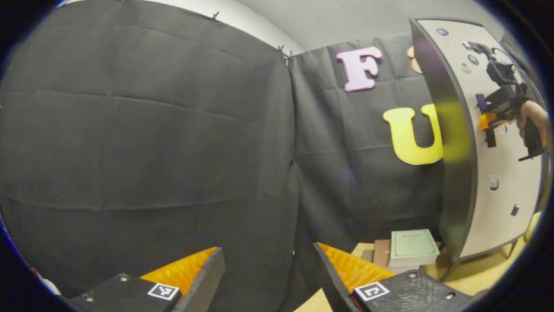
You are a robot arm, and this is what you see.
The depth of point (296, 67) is 48.3 inches.
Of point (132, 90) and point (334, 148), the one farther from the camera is point (334, 148).
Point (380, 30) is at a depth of 73.6 inches.
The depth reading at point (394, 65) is 33.7 inches.
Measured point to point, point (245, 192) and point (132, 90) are 25.8 inches apart.
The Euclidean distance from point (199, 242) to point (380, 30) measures 129.8 inches.
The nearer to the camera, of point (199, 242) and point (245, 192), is point (199, 242).
